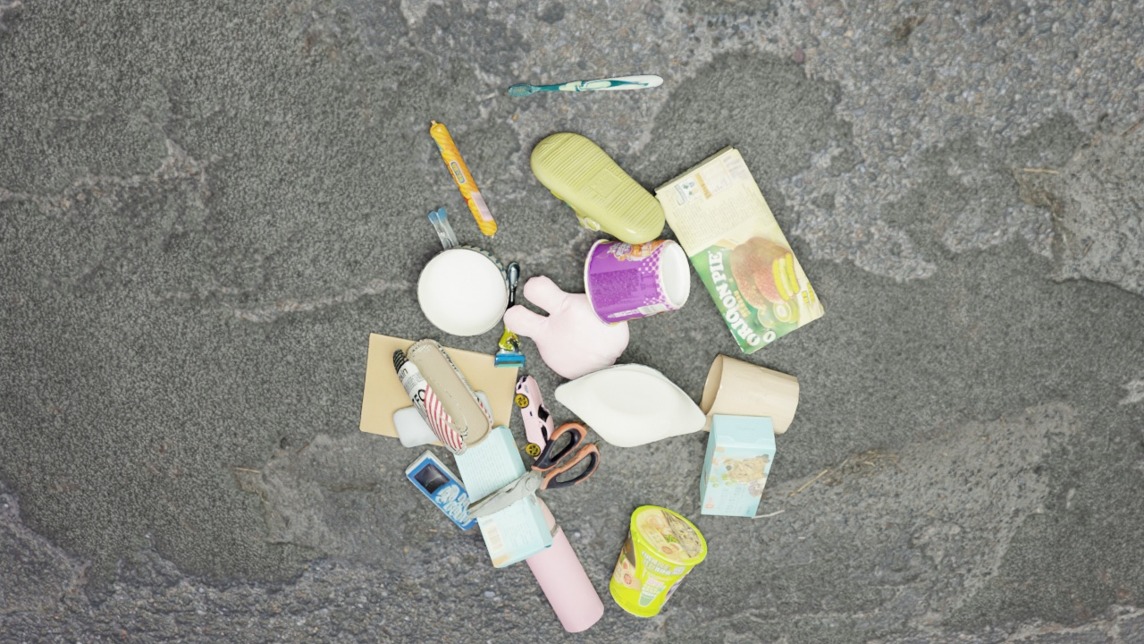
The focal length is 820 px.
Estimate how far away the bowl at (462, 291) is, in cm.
106.0
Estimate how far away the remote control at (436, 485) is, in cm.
116.7
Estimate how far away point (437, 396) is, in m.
1.05
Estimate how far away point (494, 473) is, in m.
1.07
